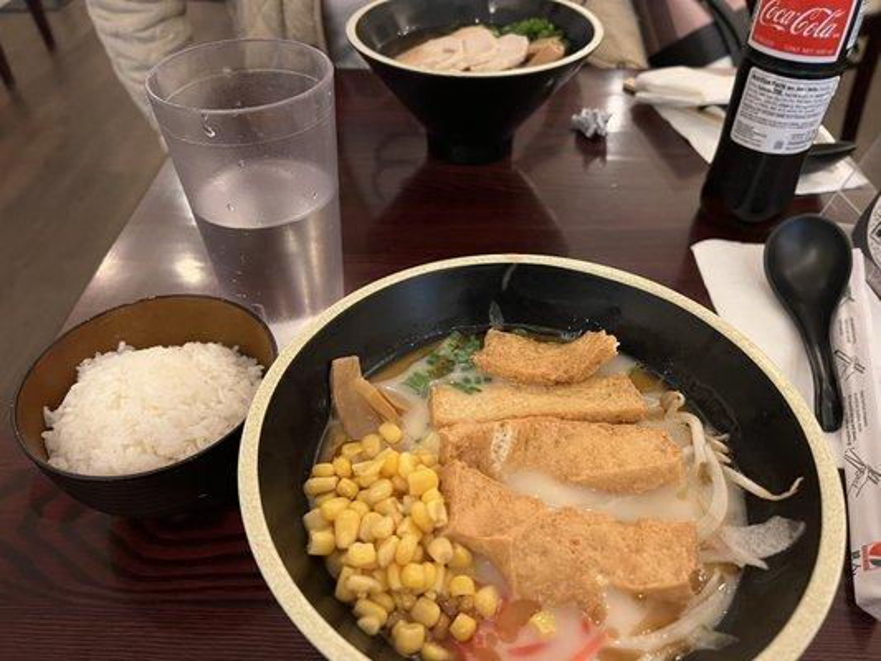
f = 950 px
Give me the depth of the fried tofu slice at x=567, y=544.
31.7 cm
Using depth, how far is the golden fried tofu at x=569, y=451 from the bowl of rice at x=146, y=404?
15.9 cm
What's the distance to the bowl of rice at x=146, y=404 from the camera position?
35.9 cm
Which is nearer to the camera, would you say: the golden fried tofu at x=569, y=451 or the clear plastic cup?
the golden fried tofu
